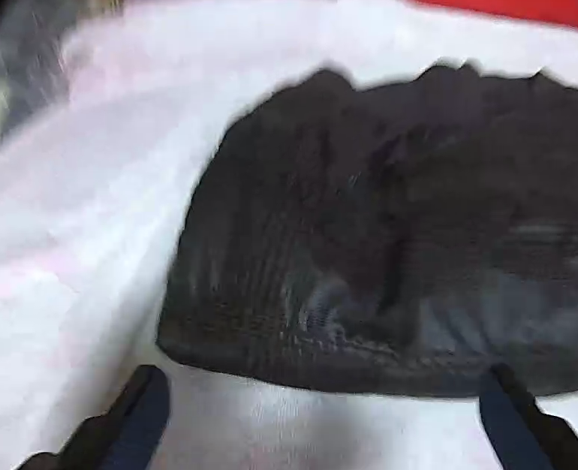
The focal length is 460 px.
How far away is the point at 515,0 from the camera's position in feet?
2.190

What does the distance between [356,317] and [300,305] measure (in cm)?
2.5

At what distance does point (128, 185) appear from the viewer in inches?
14.09

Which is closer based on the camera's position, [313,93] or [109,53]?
[313,93]

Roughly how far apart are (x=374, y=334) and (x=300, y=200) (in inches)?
3.30

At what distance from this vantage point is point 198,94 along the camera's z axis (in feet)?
1.567

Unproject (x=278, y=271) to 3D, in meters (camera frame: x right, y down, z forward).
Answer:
(-0.005, 0.017, 0.209)

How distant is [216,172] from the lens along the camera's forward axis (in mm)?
257

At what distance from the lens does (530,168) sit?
22.4cm

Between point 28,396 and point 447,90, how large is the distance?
38.4cm

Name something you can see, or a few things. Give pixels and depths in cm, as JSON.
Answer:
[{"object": "white bed cover", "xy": [8, 302], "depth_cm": 27.9}, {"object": "dark garment", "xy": [504, 250], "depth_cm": 18.7}]

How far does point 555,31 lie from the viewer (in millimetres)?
603

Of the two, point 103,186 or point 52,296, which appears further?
point 103,186

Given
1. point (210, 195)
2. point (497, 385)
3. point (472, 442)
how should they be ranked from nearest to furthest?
point (497, 385) < point (472, 442) < point (210, 195)

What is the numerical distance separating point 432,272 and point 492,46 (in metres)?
0.486

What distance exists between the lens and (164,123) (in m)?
0.432

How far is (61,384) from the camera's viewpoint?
0.745 ft

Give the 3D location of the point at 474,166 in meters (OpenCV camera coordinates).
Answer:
(0.099, -0.037, 0.231)
